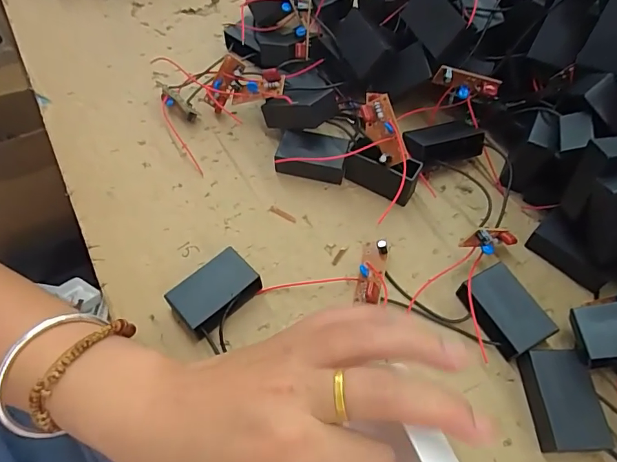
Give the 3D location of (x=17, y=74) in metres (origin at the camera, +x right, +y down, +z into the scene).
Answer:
(-0.804, -0.432, 1.208)

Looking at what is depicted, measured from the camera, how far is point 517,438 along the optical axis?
0.224 metres

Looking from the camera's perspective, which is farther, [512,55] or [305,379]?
[512,55]

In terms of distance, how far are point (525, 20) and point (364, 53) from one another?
10.7 centimetres

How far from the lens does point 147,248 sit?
0.916ft

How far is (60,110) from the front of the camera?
1.133 ft

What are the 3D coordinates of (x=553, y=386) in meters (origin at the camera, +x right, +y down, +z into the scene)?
(0.125, 0.079, 0.223)

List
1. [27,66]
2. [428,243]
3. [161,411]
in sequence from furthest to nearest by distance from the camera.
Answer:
[27,66] → [428,243] → [161,411]

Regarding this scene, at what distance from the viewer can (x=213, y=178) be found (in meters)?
0.311

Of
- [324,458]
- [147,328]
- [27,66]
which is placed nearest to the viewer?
[324,458]

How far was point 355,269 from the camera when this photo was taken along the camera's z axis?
0.884 ft

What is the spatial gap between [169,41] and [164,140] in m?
0.125

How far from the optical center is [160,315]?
0.256 meters

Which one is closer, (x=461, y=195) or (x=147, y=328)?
(x=147, y=328)

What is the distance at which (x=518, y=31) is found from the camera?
294 millimetres

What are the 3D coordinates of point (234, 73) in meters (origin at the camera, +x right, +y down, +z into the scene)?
(-0.053, -0.114, 0.316)

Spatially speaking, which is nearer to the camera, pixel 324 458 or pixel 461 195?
pixel 324 458

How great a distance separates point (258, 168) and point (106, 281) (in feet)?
0.409

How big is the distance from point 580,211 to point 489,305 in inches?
3.00

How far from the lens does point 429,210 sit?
0.979ft

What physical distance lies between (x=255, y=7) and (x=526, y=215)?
0.260 m

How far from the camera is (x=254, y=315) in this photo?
259 mm

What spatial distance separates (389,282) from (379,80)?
0.153 metres
